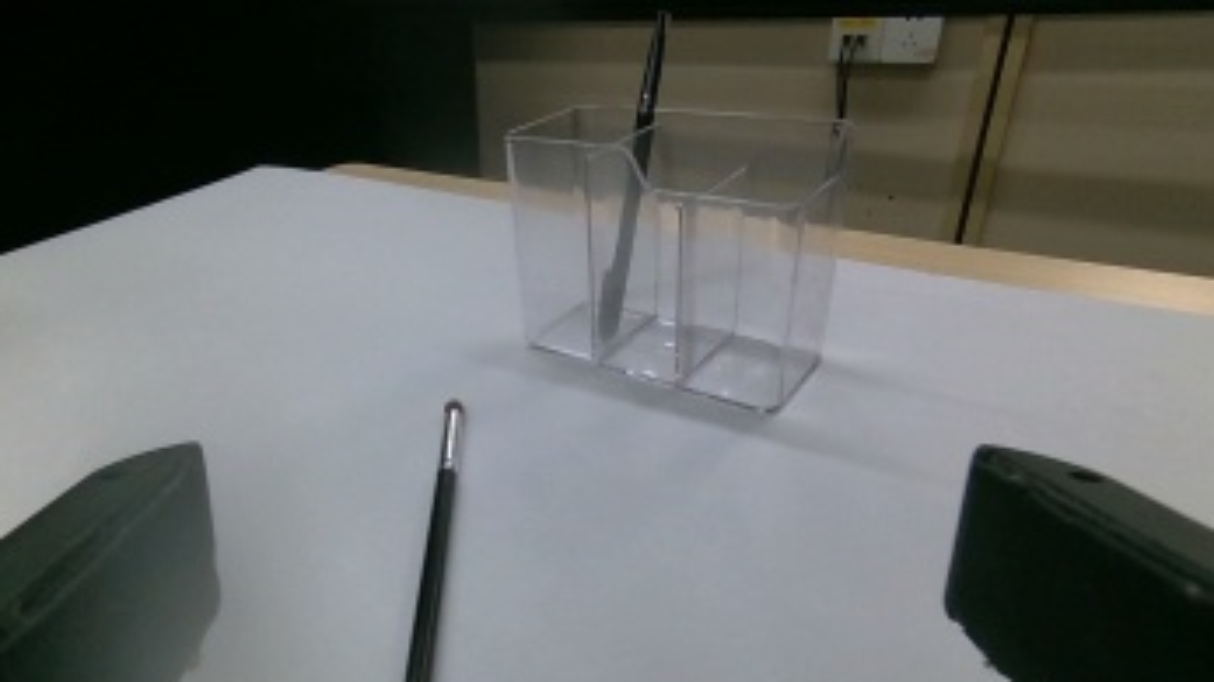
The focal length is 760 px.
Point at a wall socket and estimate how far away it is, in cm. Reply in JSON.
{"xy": [904, 40], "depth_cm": 126.7}
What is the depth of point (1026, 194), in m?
1.297
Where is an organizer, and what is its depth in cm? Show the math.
Position in the image: (676, 250)
Edges: (519, 247), (829, 267)
Apparent size = sqrt((829 - 519)^2 + (267 - 247)^2) = 311 px
Actual size ≈ 12.9 cm
Distance = focal length * actual size / apparent size = 760 * 12.9 / 311 = 31.5 cm
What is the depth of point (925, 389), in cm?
30.9
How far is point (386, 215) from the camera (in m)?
0.566
